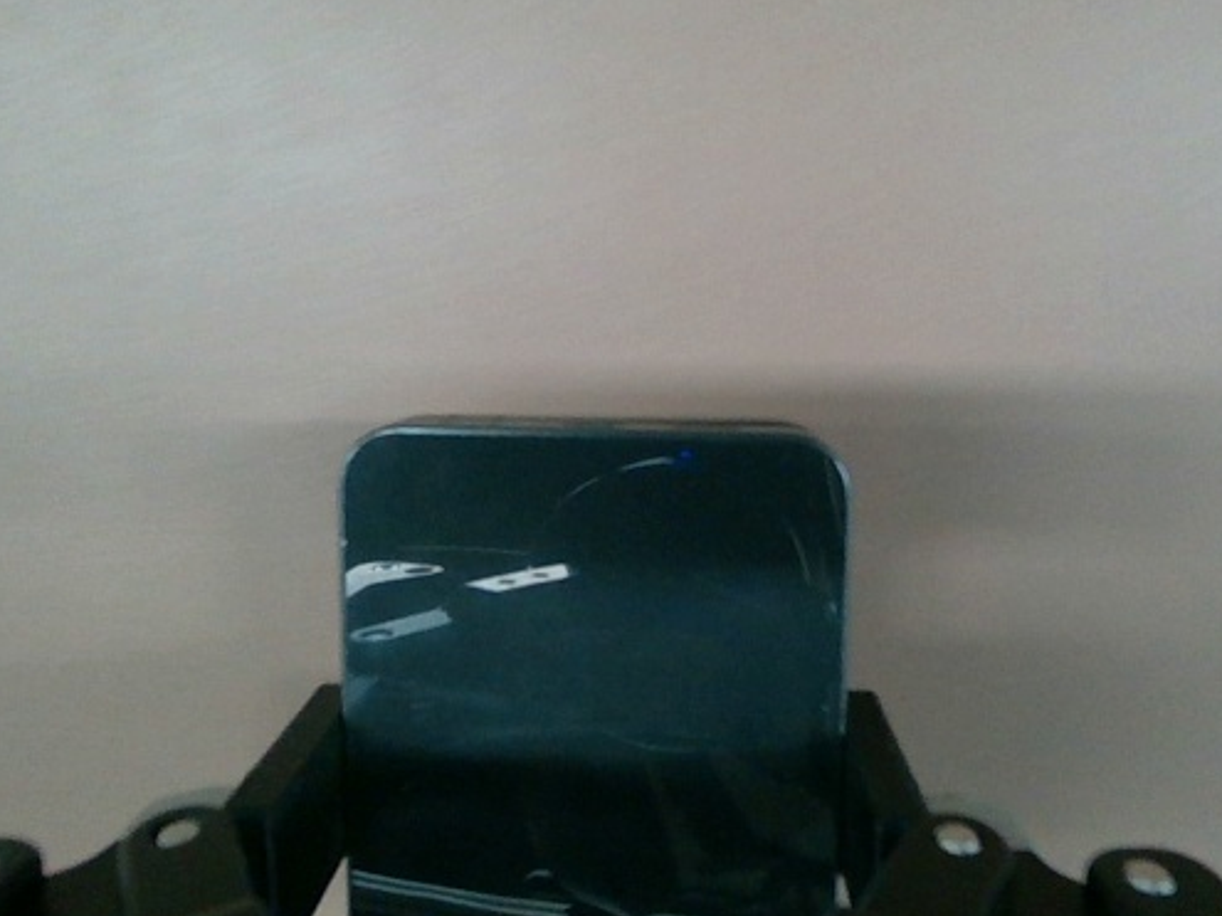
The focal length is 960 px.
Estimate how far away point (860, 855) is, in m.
0.13
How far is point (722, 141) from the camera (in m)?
0.19
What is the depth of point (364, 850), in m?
0.14
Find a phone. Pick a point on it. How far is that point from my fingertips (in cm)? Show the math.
Where the fingertips would meet: at (604, 727), depth ≈ 16.4 cm
Phone: at (598, 690), depth ≈ 14.0 cm
Forward = object depth − fingertip depth = 14.0 − 16.4 = -2.4 cm
Right of the fingertips ≈ 0.1 cm
Down from the fingertips ≈ -1.4 cm
Straight-line distance = √(forward² + right² + down²) = √((-2.4)² + 0.1² + (-1.4)²) = 2.8 cm
